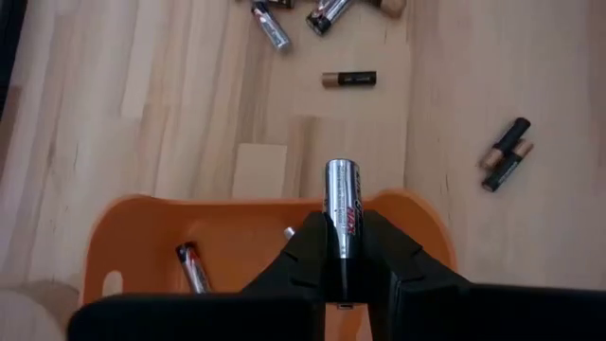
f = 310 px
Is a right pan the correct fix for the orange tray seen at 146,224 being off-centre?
No

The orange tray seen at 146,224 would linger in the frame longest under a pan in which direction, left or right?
Left

